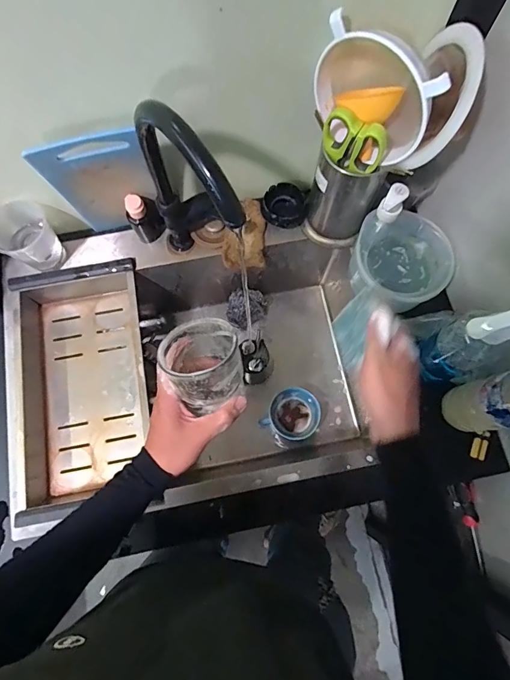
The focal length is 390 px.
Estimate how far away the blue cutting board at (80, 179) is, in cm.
56.1
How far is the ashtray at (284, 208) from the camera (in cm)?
66.1
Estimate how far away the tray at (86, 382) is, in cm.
63.0
